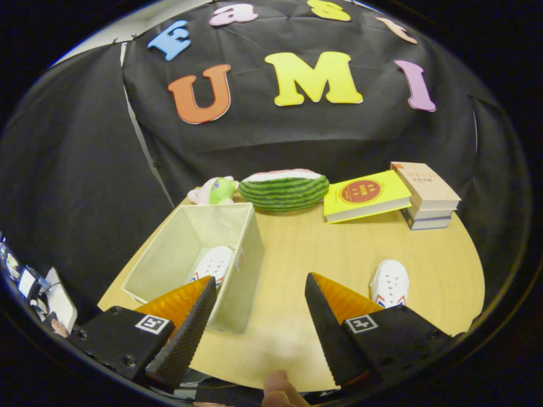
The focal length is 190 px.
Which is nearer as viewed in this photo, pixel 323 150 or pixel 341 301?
pixel 341 301

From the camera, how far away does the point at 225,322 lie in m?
0.223

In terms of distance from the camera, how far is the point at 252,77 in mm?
620

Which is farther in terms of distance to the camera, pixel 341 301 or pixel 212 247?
pixel 212 247

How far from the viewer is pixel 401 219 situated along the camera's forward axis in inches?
19.64

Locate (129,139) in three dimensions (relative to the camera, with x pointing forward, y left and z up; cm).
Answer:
(72.4, 75.0, 41.1)

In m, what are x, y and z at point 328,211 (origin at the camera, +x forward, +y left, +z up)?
(0.536, -0.172, -0.025)

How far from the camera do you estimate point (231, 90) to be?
666 mm

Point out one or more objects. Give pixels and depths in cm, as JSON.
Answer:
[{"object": "pale fabric storage box", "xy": [247, 263], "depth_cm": 33.9}, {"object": "plush toy", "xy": [216, 190], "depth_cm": 61.0}, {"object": "round wooden table", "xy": [323, 249], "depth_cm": 45.9}, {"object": "watermelon-slice cushion", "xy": [284, 189], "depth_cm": 54.5}, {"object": "yellow book", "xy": [366, 195], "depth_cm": 51.2}]

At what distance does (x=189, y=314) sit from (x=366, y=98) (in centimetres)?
89.4

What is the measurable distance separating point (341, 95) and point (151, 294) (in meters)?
0.972

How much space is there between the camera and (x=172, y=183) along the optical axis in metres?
0.996

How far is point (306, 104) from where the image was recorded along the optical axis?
661 millimetres

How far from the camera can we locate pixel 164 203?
977 millimetres

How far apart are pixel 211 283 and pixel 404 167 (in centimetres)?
75.7

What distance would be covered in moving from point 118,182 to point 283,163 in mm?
847

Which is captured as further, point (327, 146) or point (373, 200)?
point (327, 146)

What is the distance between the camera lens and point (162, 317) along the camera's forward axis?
0.229 ft
